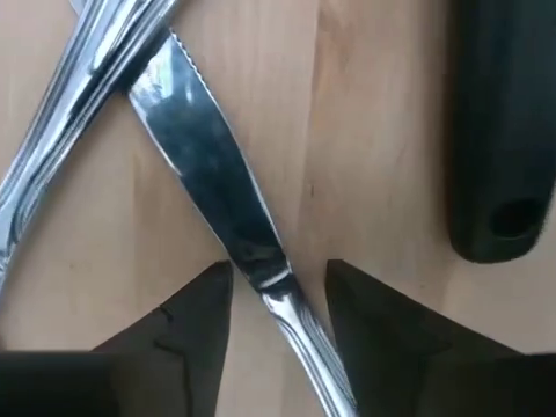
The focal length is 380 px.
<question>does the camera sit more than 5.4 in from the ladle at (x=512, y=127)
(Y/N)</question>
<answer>N.</answer>
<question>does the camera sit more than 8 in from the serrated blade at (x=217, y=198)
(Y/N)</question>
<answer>N.</answer>
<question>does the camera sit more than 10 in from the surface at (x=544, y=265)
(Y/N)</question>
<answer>N.</answer>
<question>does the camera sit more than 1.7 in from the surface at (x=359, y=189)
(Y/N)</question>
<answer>Y.</answer>
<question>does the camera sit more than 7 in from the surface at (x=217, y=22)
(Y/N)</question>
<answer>N.</answer>
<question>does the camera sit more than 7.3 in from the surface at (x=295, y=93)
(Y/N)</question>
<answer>N.</answer>
